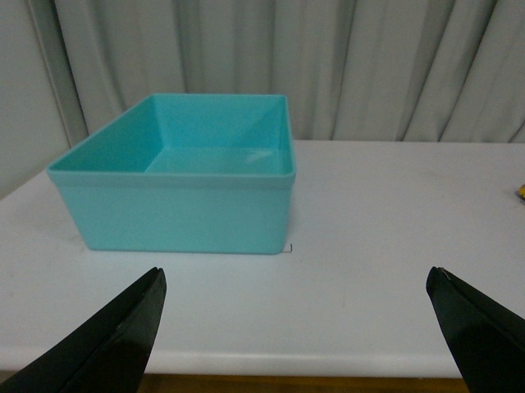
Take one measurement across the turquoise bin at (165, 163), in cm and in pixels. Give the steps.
True span ≈ 24.2 cm
Opposite edges: (47, 170), (294, 175)
Apparent span = √((294 - 47)² + (175 - 170)²) = 247 px
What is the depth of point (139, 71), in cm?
59.1
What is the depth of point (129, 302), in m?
0.081
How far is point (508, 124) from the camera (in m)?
0.624
